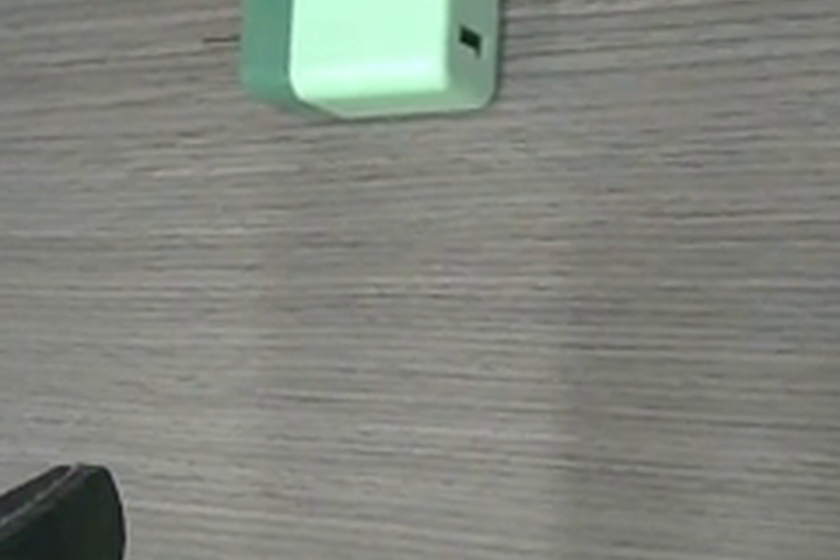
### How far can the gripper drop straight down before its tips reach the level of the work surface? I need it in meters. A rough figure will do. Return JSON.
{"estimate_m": 0.11}

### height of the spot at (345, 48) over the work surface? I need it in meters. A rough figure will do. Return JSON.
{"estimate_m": 0.03}

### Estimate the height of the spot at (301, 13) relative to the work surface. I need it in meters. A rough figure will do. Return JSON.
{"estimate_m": 0.03}

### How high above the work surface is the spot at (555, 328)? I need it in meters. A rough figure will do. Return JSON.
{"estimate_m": 0.00}

